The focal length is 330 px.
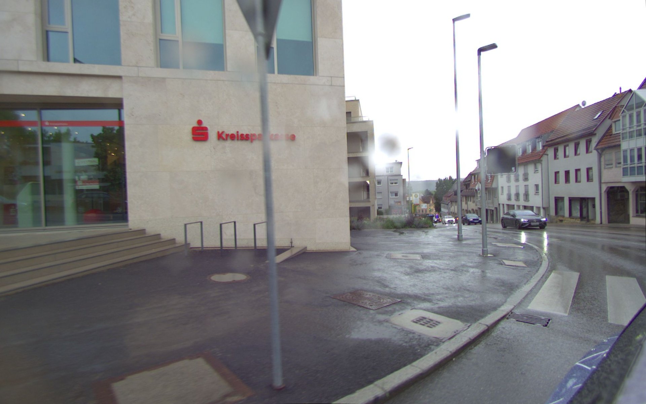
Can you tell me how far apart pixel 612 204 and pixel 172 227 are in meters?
38.7

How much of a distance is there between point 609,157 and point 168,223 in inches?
1486

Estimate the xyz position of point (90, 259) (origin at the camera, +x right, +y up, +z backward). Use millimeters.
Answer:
(-4483, -1160, -6568)

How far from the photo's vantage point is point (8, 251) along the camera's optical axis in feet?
18.9

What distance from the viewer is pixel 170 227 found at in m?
9.31

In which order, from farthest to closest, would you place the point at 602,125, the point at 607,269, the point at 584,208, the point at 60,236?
the point at 584,208 > the point at 602,125 > the point at 607,269 > the point at 60,236

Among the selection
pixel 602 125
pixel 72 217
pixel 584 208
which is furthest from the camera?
pixel 584 208

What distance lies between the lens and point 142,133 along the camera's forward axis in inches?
360

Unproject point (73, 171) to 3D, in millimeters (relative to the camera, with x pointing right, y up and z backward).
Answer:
(-27893, 2972, -38055)

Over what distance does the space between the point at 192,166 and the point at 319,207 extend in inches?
154

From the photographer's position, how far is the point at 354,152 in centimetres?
3976

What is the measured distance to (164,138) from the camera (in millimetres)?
9192

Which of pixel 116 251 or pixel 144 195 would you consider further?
pixel 144 195

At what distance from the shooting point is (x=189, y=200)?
9.44 m

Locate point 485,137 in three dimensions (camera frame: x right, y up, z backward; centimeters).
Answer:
(505, 176, -1013)

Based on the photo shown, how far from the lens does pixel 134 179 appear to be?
9.11 metres

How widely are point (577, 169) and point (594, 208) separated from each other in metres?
4.32

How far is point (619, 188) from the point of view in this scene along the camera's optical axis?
31317 mm

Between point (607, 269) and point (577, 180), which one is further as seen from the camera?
point (577, 180)

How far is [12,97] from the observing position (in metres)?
8.84

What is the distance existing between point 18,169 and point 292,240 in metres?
41.7

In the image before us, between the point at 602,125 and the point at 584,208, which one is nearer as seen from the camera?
the point at 602,125

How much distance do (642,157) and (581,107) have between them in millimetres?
17687
